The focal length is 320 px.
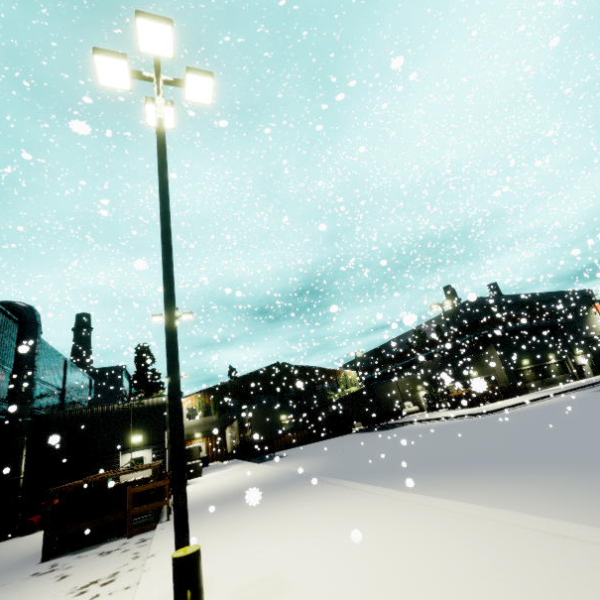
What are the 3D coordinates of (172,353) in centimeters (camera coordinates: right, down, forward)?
(-197, 83, 492)

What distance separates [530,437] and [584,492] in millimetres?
6858

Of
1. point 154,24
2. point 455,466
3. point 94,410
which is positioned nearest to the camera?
point 154,24

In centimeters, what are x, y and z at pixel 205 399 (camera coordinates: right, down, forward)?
(-1143, 1211, 3888)

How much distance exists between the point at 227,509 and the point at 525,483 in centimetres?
784

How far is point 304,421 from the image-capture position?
4155cm

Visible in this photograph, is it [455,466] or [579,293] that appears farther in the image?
[579,293]

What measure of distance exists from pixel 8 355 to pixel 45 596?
585 inches

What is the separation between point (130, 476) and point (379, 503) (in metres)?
15.7

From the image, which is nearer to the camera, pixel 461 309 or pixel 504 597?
pixel 504 597

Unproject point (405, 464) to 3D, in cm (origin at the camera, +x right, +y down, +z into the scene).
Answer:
(349, 547, 1052)

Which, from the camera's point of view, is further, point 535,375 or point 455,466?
point 535,375

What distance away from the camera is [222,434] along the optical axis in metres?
37.9

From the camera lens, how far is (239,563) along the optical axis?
526 centimetres

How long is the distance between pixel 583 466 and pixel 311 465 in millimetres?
12323

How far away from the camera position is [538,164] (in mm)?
7493

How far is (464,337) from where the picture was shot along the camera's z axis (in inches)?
1463

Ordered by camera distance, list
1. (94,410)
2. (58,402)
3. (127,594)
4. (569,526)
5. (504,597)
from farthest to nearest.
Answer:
1. (58,402)
2. (94,410)
3. (127,594)
4. (569,526)
5. (504,597)

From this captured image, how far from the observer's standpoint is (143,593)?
495 cm

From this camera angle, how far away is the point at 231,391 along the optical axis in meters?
40.2

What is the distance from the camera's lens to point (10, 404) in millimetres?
15606

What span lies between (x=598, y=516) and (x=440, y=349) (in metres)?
36.5

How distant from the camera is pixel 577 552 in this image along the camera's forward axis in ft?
11.3
